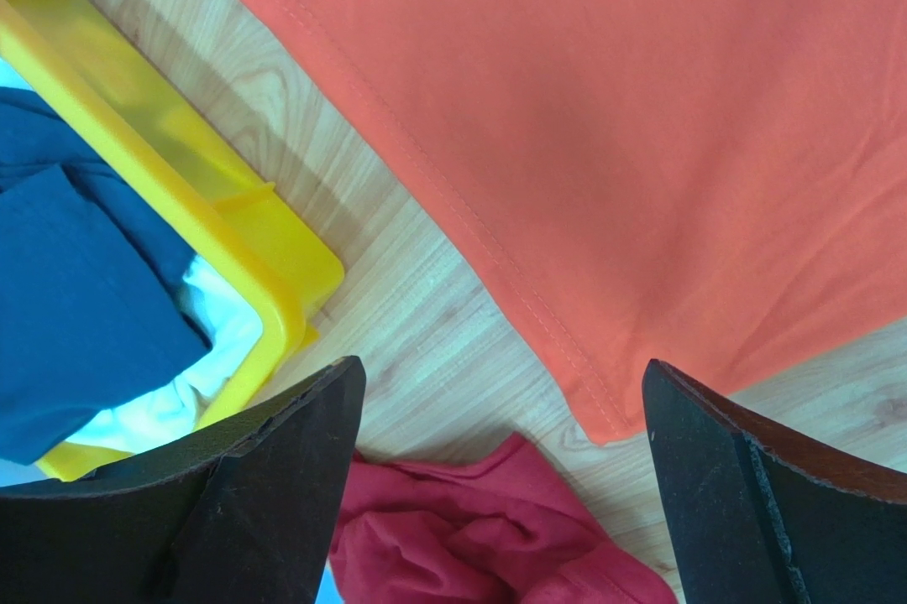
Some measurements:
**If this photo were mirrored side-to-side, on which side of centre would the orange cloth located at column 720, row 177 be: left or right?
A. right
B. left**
B. left

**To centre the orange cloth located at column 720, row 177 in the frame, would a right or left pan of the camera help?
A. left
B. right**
B. right

